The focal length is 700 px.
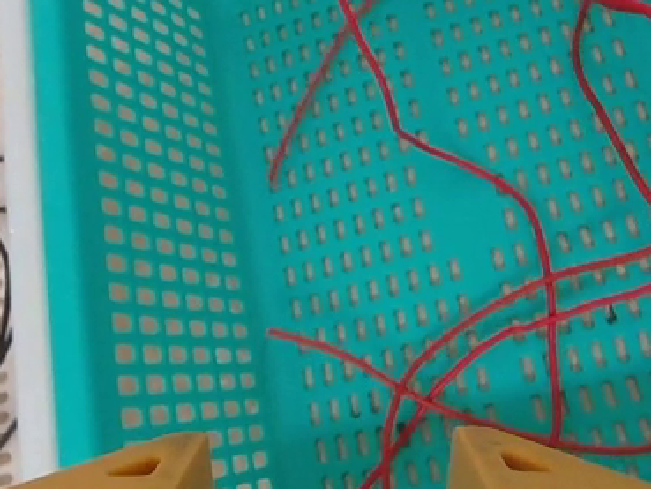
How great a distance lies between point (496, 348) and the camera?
28.0 centimetres

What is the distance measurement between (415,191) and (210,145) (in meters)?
0.096

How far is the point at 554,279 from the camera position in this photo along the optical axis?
0.275 m

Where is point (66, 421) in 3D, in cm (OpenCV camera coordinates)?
(-8.0, 5.4, 21.6)

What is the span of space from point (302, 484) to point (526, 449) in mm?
222

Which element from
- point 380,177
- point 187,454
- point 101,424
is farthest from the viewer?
point 380,177

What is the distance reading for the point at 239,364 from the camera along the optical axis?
292 mm

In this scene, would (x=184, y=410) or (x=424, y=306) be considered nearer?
(x=184, y=410)

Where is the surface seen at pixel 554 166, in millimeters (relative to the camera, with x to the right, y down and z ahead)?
(96, -32, 288)

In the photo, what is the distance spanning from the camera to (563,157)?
0.288 meters

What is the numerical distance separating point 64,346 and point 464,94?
0.195 m

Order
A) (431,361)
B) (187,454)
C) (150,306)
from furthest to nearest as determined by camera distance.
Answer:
(431,361) > (150,306) > (187,454)

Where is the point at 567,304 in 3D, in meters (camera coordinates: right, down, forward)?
(0.095, 0.024, 0.275)

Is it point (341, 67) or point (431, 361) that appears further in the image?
point (341, 67)

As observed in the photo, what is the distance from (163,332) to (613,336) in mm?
170

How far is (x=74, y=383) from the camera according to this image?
217 mm

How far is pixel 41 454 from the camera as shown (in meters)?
0.215

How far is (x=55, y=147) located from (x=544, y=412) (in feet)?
0.673

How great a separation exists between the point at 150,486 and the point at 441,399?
219 mm

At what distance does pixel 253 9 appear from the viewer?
13.68 inches

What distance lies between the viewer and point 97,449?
0.213 metres

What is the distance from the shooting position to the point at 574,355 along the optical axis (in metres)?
0.271

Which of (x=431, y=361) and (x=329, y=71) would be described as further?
(x=329, y=71)
